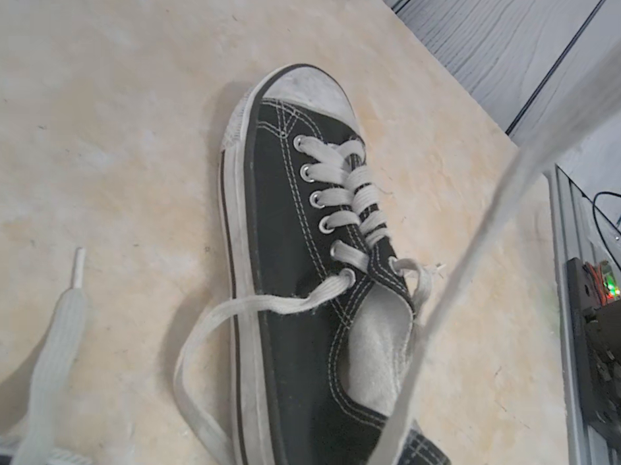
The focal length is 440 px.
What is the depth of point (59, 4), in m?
0.232
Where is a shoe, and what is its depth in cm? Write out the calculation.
Location: (321, 305)
Opposite edges: (231, 288), (414, 326)
Apparent size = √((414 - 231)² + (326 - 288)²) = 187 px
True size ≈ 8.1 cm
Depth = focal length × true size / apparent size = 440 × 8.1 / 187 = 19.1 cm
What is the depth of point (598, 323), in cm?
39.0
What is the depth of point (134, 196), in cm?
20.4
